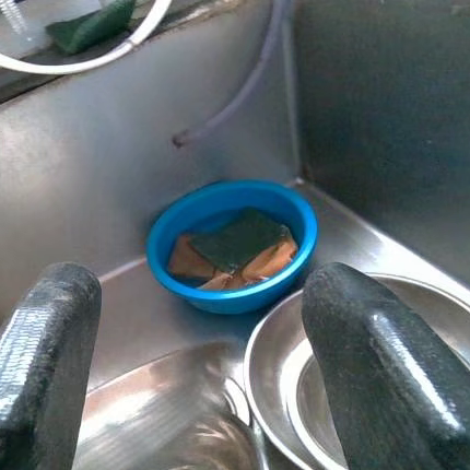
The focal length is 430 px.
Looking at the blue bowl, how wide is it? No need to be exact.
155 millimetres.
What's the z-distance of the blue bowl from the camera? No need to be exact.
454 millimetres.
